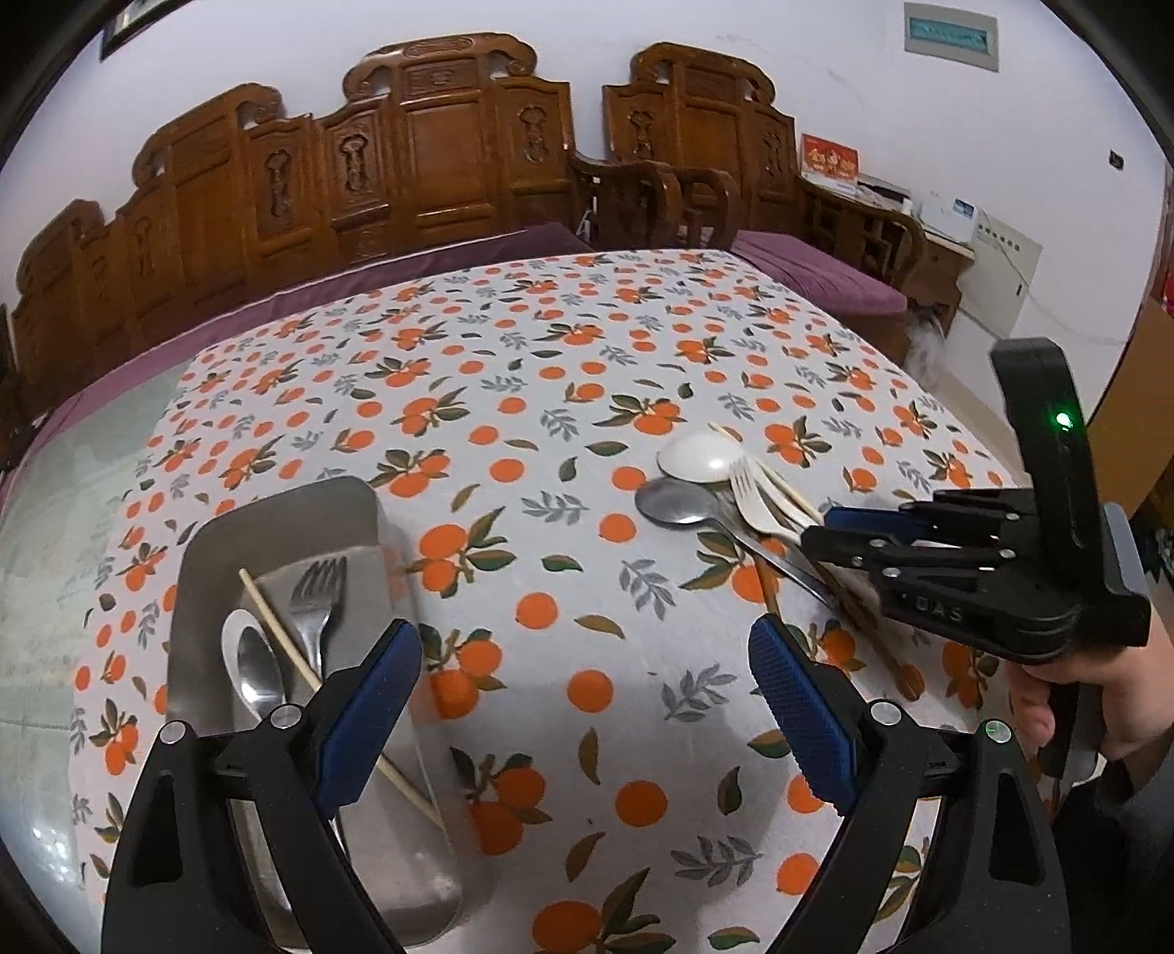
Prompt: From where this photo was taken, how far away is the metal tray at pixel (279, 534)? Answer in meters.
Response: 0.209 meters

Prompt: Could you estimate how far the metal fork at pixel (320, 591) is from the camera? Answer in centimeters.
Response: 20.5 centimeters

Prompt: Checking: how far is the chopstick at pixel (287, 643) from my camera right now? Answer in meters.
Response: 0.182 meters

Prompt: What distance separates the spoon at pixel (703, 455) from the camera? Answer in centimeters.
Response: 27.3 centimeters

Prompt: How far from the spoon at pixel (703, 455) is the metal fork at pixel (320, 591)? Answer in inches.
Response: 9.3 inches

